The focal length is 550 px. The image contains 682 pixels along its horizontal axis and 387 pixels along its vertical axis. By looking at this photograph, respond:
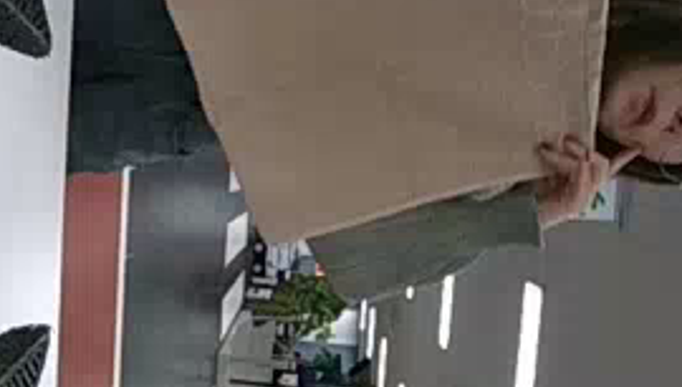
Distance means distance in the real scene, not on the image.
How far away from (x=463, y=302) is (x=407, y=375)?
3.031m

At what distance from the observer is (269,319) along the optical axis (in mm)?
8961

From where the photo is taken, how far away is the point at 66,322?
7.812 ft

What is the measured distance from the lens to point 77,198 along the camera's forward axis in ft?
7.892

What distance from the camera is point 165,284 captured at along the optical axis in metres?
4.030

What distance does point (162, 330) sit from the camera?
400.1 cm

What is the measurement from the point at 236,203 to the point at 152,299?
353.4 centimetres

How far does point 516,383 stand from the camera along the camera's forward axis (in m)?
4.338

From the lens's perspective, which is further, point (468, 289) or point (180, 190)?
point (468, 289)

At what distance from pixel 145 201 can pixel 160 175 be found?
0.346 m

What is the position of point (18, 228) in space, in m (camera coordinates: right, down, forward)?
(-0.289, 0.032, 0.456)

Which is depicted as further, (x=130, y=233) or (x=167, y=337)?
(x=167, y=337)

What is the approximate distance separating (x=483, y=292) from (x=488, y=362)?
0.662 meters

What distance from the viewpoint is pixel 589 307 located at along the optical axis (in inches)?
134.55

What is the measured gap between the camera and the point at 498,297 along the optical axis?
5006 mm

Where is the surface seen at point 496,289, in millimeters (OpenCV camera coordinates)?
(1347, 850, 5071)

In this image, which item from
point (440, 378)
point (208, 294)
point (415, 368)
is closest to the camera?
point (208, 294)

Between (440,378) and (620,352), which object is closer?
(620,352)

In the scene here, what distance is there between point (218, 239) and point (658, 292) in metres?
4.364

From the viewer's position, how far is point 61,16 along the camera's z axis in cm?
51.0

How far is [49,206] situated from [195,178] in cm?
436.7

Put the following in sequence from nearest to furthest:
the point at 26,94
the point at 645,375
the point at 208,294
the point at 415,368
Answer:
the point at 26,94, the point at 645,375, the point at 208,294, the point at 415,368

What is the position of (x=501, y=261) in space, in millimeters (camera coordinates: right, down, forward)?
(1377, 598, 5026)
